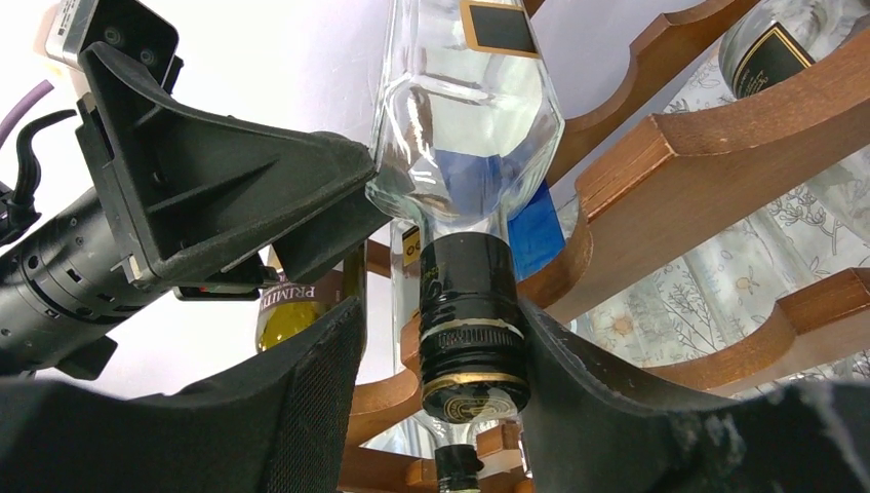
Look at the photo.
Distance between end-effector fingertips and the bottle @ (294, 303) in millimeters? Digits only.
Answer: 170
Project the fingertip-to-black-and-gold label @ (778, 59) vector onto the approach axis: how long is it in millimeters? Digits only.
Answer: 176
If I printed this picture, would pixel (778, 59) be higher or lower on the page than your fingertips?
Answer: higher
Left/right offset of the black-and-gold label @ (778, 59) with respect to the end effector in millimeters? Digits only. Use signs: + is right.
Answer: +204
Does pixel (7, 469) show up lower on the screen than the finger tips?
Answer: yes
